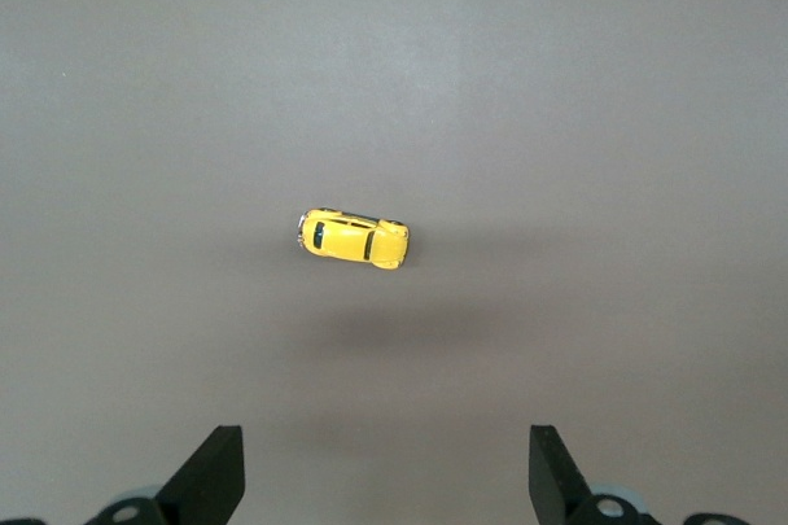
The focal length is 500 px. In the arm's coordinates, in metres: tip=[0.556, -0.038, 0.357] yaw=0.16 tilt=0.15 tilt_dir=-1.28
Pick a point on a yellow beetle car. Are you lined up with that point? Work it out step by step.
Yellow beetle car: at (338, 235)
Where the gripper would land: (400, 228)
Gap right in the image ≈ -0.060 m
Gap up in the image ≈ -0.002 m
Image right, in the arm's axes = (cos(yaw), sin(yaw)) = (cos(0.16), sin(0.16)) = (0.987, 0.159)
Image up, in the arm's axes = (-sin(yaw), cos(yaw)) = (-0.159, 0.987)
Move = gap right × image right + gap up × image up = -0.060 × (0.987, 0.159) + (-0.002) × (-0.159, 0.987) = (-0.059, -0.012) m
Goal = tip + move = (0.556, -0.038) + (-0.059, -0.012) = (0.497, -0.050) m
Distance to move = √((-0.059)² + (-0.012)²) = 0.060 m
Lined up (within 0.02 m)? 0.060 ≥ 0.02, so no
